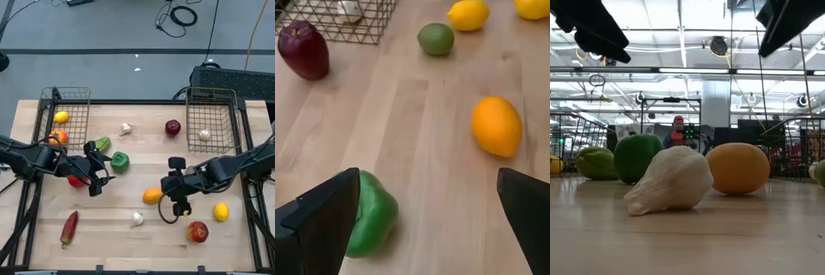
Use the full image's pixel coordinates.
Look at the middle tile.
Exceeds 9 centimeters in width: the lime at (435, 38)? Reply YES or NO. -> NO
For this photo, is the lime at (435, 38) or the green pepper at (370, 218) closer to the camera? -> The green pepper
